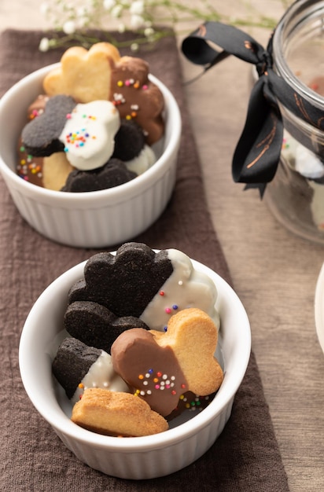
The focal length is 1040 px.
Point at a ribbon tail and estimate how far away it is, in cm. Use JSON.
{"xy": [259, 139], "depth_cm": 47.8}
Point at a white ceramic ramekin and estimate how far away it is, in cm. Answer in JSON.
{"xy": [138, 447], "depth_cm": 37.4}
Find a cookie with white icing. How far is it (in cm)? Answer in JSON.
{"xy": [145, 284], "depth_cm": 40.6}
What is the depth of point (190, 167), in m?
0.53
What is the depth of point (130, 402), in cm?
38.3
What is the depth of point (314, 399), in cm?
44.5
